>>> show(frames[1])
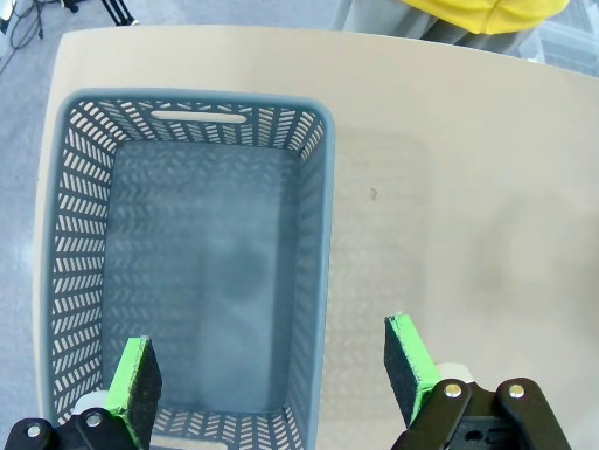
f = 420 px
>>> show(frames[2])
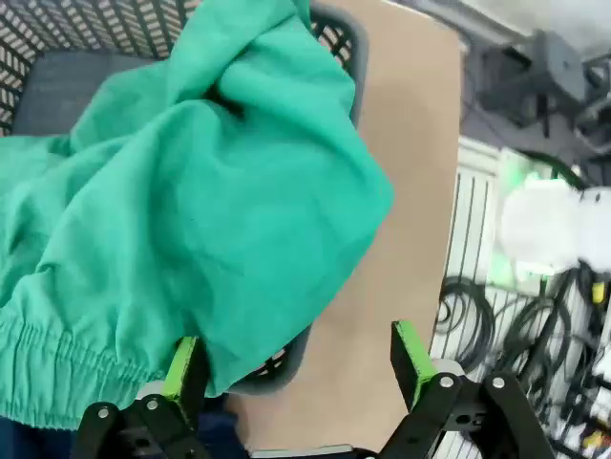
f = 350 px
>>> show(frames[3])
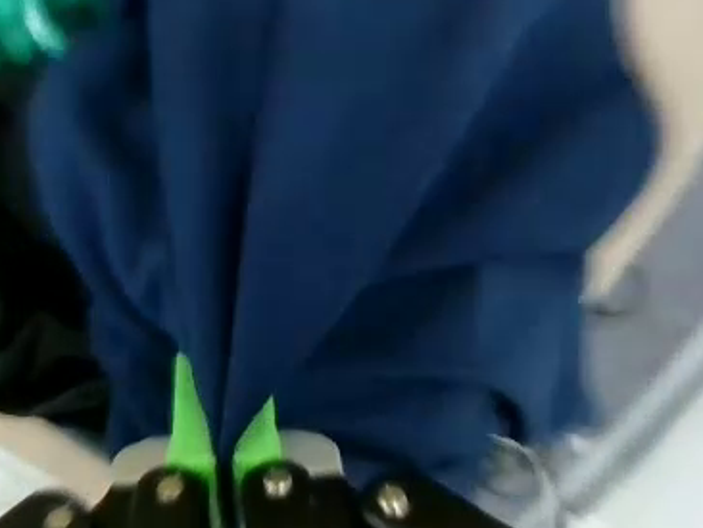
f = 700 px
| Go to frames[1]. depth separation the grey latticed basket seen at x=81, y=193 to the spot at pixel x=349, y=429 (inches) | 3 |
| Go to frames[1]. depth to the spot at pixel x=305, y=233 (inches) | 15 |
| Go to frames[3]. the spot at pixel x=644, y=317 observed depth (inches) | 58 |
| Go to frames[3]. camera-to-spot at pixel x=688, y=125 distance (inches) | 16 |
